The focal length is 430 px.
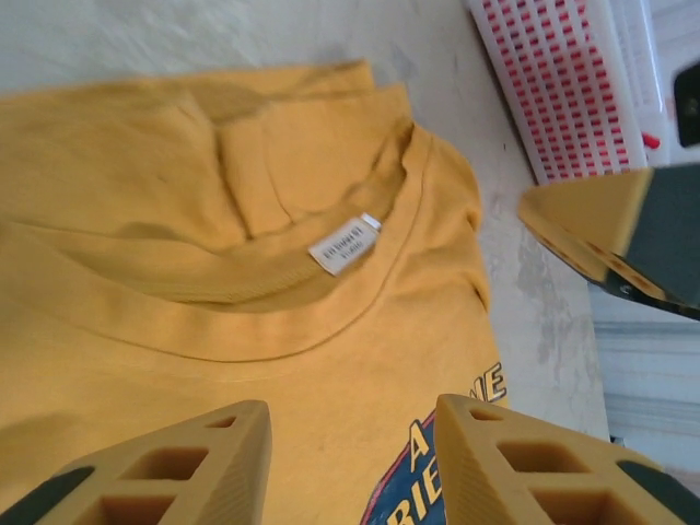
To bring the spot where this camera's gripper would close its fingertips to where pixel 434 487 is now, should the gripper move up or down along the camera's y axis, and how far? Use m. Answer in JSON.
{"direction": "down", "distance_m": 0.083}

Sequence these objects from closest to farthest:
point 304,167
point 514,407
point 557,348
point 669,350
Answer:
point 304,167
point 514,407
point 557,348
point 669,350

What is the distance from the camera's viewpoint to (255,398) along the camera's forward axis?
0.15 meters

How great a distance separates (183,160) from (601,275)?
0.21 metres

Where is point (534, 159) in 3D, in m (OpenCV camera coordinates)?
(0.188, -0.100, 0.423)

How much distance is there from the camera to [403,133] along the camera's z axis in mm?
254

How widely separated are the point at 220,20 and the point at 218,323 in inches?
5.35

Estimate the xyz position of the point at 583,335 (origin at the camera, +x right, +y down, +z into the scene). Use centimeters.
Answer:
(31.0, 9.8, 55.0)

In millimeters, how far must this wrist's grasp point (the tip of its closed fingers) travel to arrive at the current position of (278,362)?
66

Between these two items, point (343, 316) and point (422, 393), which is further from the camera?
point (422, 393)

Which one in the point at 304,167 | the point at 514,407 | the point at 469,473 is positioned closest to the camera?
the point at 469,473

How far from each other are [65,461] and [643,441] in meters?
0.77

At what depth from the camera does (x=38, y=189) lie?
0.13m

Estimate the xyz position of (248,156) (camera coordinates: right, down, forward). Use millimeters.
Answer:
(-39, -41, 170)

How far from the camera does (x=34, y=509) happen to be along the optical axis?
5.6 cm

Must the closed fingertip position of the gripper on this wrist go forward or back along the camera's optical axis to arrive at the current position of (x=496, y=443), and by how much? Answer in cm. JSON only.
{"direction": "back", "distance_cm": 2.3}

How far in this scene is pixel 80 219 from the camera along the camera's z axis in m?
0.13

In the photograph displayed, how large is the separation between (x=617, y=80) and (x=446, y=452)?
34.1 centimetres

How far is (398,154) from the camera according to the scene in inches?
9.87

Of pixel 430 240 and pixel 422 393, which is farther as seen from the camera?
pixel 430 240

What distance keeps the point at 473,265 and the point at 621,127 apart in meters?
0.20

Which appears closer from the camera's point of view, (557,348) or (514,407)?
(514,407)

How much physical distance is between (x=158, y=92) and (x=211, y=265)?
68 millimetres

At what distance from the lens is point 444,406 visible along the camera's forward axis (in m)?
0.09

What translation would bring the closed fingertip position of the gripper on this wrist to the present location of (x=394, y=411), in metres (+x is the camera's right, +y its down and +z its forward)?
(0.022, 0.038, 0.109)

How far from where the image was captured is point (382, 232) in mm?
216

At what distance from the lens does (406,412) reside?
0.682 ft
